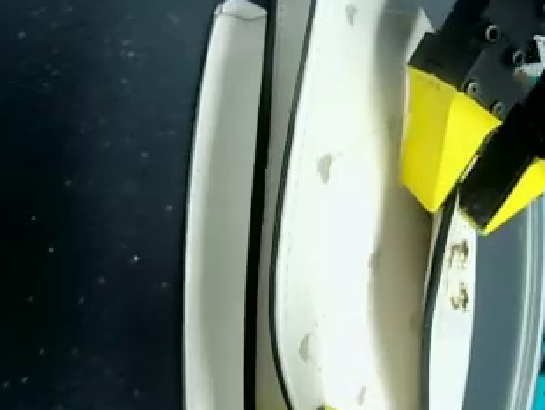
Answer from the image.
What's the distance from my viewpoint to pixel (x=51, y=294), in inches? 3.4 inches
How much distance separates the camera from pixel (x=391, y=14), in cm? 12.2 centimetres
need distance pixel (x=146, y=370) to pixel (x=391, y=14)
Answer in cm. 14.8 centimetres
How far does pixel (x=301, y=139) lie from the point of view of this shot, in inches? 3.7 inches
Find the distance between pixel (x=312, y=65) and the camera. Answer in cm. 9.4 centimetres
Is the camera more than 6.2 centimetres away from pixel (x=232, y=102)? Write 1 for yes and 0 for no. 1
